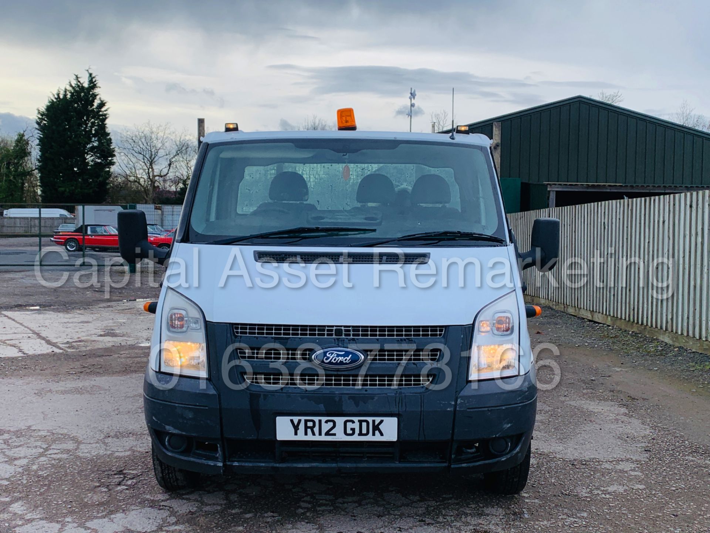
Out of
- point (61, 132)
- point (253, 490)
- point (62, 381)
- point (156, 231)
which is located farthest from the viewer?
point (61, 132)

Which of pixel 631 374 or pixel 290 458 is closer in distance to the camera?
pixel 290 458

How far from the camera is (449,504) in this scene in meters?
4.02

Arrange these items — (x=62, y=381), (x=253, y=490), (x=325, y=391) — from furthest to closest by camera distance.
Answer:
1. (x=62, y=381)
2. (x=253, y=490)
3. (x=325, y=391)

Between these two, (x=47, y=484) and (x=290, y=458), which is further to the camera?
(x=47, y=484)

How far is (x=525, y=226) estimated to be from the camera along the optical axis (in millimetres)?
16750

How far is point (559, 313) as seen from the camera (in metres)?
13.3

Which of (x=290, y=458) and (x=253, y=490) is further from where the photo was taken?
(x=253, y=490)

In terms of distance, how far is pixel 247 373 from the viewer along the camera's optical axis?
137 inches

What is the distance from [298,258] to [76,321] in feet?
29.3

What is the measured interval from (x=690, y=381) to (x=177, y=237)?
18.8 ft

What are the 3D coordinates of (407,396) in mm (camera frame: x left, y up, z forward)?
(-251, -625, 3461)

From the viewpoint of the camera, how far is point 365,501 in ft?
13.3

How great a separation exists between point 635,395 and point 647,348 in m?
2.60

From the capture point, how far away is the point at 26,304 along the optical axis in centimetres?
1367

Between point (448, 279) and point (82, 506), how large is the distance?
2334 mm

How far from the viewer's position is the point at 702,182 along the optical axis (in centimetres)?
2702

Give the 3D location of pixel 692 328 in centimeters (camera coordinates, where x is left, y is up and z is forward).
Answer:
(-410, -75, 875)

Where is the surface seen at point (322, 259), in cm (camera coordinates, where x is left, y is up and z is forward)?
(17, 4, 382)

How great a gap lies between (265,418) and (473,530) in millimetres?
1221

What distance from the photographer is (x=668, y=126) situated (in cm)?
2664

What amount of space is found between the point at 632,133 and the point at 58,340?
22.7 meters
